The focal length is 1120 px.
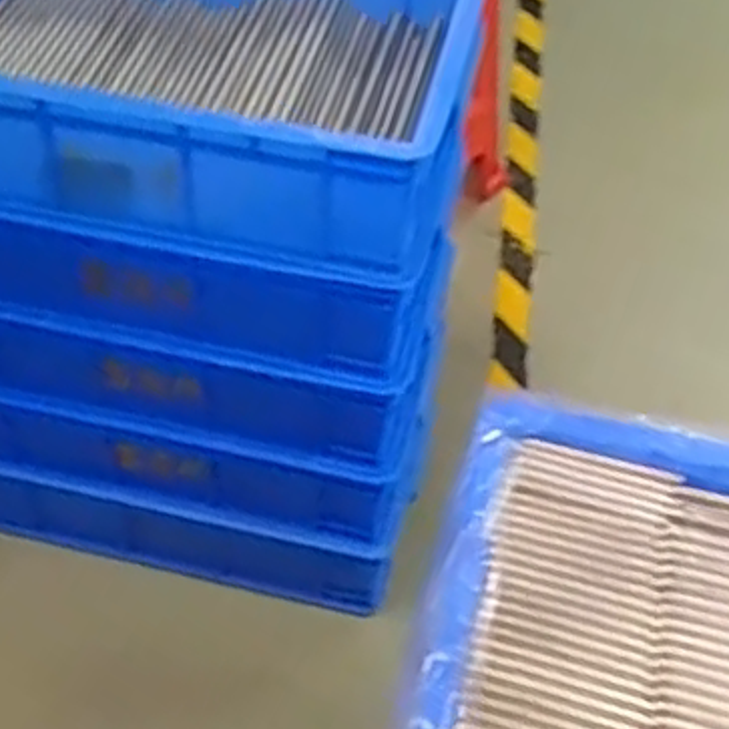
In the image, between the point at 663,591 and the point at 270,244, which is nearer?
the point at 663,591

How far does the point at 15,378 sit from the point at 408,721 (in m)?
0.494

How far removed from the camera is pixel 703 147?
2.316m

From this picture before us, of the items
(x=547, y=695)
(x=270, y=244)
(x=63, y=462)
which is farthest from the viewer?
(x=63, y=462)

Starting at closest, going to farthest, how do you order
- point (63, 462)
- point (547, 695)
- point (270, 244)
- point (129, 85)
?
point (547, 695)
point (270, 244)
point (129, 85)
point (63, 462)

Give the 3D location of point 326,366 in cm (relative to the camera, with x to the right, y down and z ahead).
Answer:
(-2.8, 0.1, 80.2)

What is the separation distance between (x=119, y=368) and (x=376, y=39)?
0.330 meters

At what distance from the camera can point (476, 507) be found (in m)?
0.596

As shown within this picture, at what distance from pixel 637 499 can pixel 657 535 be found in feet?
0.090

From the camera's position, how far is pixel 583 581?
0.592 metres

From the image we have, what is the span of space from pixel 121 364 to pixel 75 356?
0.037 m

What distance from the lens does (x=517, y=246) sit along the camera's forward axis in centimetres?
137.5

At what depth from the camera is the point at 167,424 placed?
882mm

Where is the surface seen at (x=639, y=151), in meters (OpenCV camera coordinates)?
(0.563, -0.436, 2.327)

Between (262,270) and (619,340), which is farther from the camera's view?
(619,340)

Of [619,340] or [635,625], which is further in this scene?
[619,340]

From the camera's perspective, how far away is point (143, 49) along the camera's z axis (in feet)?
2.888

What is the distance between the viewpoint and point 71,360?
86.8 cm

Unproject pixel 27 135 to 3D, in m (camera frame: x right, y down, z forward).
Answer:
(-0.220, -0.149, 0.719)

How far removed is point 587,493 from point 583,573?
0.176 ft

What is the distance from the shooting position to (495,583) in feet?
1.884

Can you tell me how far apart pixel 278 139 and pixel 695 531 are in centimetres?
33.3

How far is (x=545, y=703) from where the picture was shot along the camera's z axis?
0.546 meters
